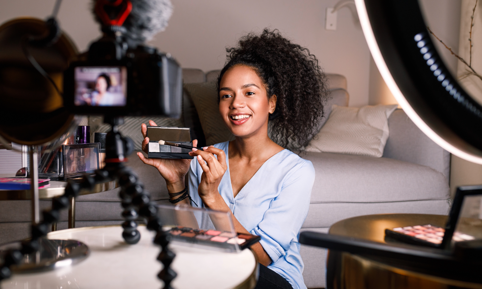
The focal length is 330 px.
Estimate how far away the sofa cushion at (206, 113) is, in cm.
182.6
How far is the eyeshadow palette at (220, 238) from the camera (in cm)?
56.7
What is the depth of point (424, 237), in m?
0.55
